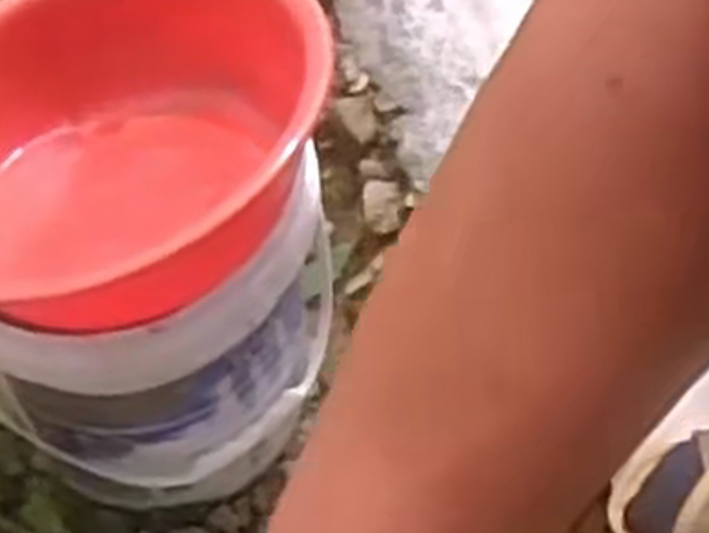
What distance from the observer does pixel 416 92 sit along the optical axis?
1276 mm

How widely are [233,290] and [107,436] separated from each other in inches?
6.76

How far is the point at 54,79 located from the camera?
971 millimetres

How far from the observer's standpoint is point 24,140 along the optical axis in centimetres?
99.5

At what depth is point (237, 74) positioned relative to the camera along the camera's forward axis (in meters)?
0.968

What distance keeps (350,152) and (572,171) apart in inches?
39.79

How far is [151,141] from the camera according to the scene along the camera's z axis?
99.7 centimetres

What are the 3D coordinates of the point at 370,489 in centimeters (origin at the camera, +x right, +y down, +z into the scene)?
(0.4, 5.0, 31.1)

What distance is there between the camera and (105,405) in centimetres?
94.2

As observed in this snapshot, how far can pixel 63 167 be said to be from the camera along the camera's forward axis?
98.9cm

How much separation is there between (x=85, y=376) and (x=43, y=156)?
0.198 metres

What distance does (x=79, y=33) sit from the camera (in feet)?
3.112

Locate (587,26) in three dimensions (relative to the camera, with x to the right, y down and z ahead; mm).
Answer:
(48, -50, 278)

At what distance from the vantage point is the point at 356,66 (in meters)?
1.325

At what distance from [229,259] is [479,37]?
0.494m

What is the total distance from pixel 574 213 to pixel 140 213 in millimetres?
698

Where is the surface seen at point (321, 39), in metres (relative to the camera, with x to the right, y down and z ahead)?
(-0.022, -0.148, 0.870)
